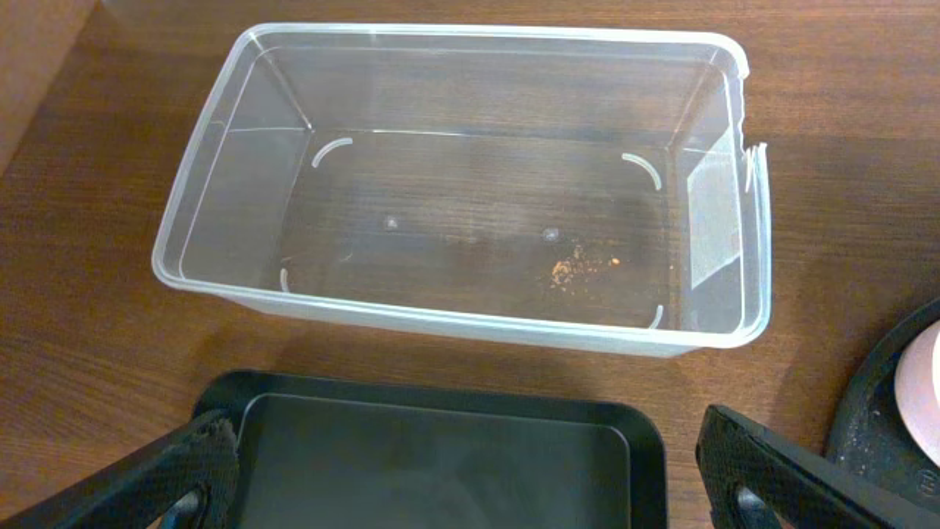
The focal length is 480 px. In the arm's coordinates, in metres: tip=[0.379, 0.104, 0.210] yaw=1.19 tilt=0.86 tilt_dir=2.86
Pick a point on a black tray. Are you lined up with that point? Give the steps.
Black tray: pixel (367, 454)
Going straight down, the gripper lands at: (508, 457)
Gap right in the image ≈ -0.087 m
Gap up in the image ≈ 0.001 m
Image right, in the arm's axes = (cos(yaw), sin(yaw)) = (cos(1.19), sin(1.19)) = (0.372, 0.928)
Image up, in the arm's axes = (-sin(yaw), cos(yaw)) = (-0.928, 0.372)
Move = gap right * image right + gap up * image up = -0.087 * (0.372, 0.928) + 0.001 * (-0.928, 0.372) = (-0.033, -0.080) m
Target = tip + move = (0.379, 0.104) + (-0.033, -0.080) = (0.346, 0.024) m
Length of the move = sqrt((-0.033)^2 + (-0.080)^2) = 0.087 m
Lined up (within 0.02 m)? 0.087 >= 0.02, so no
